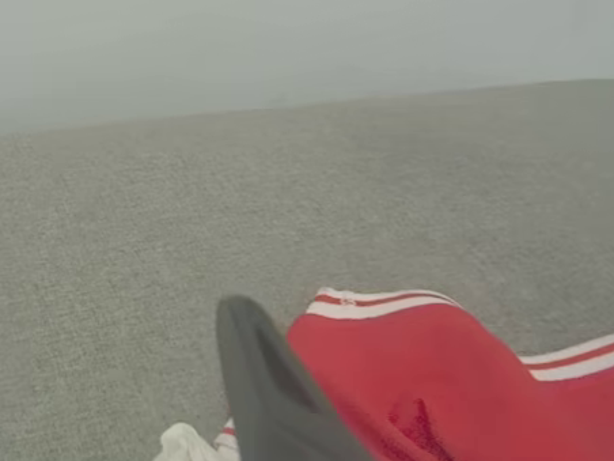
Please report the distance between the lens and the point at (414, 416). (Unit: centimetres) 24.8 cm from the camera.
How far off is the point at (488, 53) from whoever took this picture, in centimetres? Close to 79.5 cm.
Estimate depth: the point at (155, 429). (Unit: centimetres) Roughly 23.2 cm from the viewpoint.
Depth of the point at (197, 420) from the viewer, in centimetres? Roughly 23.9 cm.
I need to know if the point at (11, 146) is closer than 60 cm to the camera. Yes
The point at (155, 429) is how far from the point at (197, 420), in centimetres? It comes to 1.6 cm.
